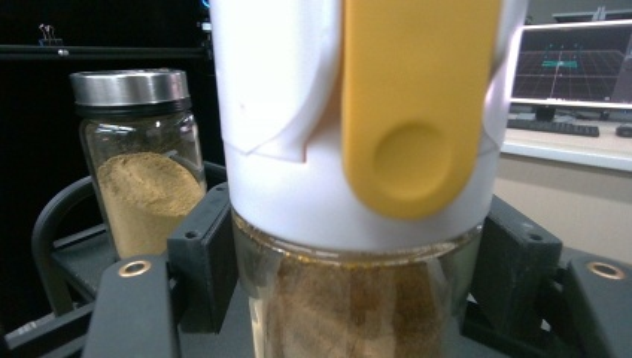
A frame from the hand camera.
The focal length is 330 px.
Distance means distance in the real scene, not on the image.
**Question:** From pixel column 583, row 193, how far is pixel column 309, row 218? Reply in plain English.
**Answer:** About 54.3 inches.

**Question:** From pixel column 285, row 230, how far is pixel column 571, row 129? Reply in plain English.
**Answer:** About 59.8 inches.

**Question:** From pixel column 570, row 209, how far is pixel column 228, row 233? Reply in plain English.
**Answer:** About 55.0 inches.

**Question:** When you look at this picture and think about how far things are from the camera, which would you say is nearer, pixel column 224, row 263 or pixel column 583, row 193? Reply in plain English.
**Answer:** The nearer one is pixel column 224, row 263.

**Question:** Say the depth of pixel column 285, row 230. Reply in plain English.
**Answer:** I'd say 2.5 inches.

**Question:** Does pixel column 571, row 129 lie farther from the camera than pixel column 228, row 233? Return a boolean.
**Answer:** true

**Question:** In this photo, does pixel column 570, row 209 lie less than 60 inches from the point the shot was taken from? Return a boolean.
**Answer:** true

**Question:** What's the distance to pixel column 309, row 218 from the camera position? Reply in plain English.
**Answer:** Depth: 2.4 inches.

